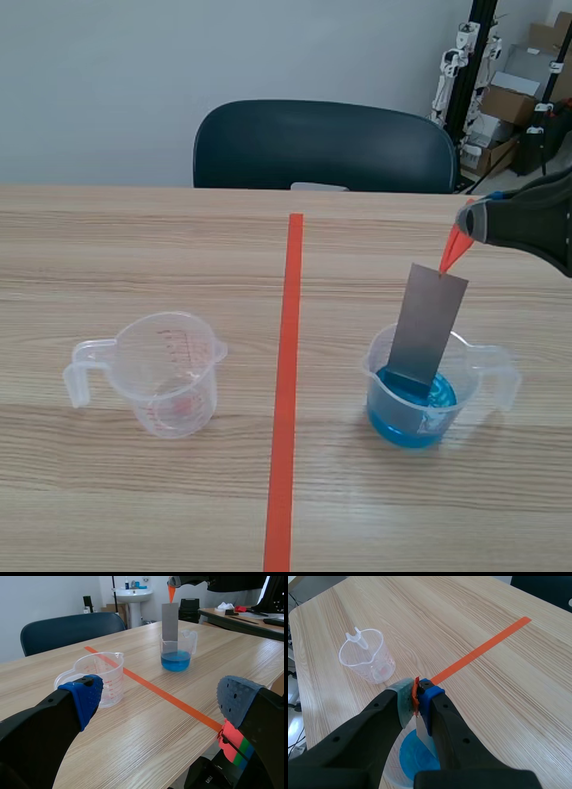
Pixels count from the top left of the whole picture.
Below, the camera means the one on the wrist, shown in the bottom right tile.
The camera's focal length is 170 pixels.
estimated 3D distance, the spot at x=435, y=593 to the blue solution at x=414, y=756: 44cm
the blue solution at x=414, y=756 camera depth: 27cm
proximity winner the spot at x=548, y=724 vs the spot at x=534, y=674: The spot at x=548, y=724
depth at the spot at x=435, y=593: 51cm
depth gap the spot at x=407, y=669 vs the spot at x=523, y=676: 7cm
